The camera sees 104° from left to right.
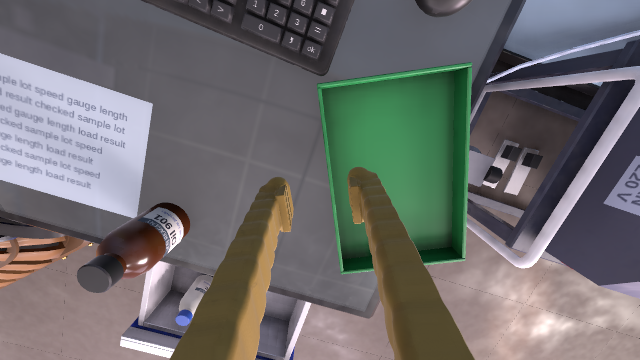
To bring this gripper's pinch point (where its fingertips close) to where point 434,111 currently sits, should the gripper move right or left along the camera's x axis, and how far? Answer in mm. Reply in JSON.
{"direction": "right", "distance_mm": 126}

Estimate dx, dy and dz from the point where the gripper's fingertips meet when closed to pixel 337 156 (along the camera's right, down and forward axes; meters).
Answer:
(0.020, -0.041, 0.059)

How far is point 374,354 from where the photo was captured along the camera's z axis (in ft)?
4.885

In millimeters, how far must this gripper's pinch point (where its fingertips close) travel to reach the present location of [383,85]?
139

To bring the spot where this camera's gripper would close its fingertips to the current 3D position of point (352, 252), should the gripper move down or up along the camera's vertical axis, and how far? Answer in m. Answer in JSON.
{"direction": "down", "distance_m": 0.080}

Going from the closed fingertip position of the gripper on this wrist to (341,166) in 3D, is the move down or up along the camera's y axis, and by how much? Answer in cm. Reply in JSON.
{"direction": "up", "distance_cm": 3.0}

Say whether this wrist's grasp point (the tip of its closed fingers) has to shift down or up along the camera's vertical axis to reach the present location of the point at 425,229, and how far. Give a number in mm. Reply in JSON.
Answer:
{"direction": "down", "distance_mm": 49}

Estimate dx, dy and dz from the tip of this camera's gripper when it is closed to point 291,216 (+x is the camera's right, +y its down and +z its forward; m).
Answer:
(-0.025, 0.018, -0.010)

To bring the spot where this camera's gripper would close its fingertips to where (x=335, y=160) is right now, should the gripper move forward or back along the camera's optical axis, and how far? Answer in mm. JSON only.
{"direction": "forward", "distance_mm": 61}

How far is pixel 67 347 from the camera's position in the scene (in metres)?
1.482

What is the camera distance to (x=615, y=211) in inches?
20.56

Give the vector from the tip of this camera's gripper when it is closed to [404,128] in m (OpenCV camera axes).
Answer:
(0.095, -0.072, 0.050)

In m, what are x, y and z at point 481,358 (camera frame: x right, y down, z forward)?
(0.956, 1.056, 1.495)

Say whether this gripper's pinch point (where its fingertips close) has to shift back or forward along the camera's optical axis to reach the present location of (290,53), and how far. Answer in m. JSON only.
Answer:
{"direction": "forward", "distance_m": 0.020}

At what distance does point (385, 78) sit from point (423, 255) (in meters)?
0.216

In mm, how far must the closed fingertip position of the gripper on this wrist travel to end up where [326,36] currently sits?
155

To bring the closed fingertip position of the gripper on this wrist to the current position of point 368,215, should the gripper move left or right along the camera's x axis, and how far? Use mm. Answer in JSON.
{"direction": "right", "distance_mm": 29}

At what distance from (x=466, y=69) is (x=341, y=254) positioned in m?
0.234

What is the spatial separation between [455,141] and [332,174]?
143 millimetres

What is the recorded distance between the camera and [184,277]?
24.39 inches
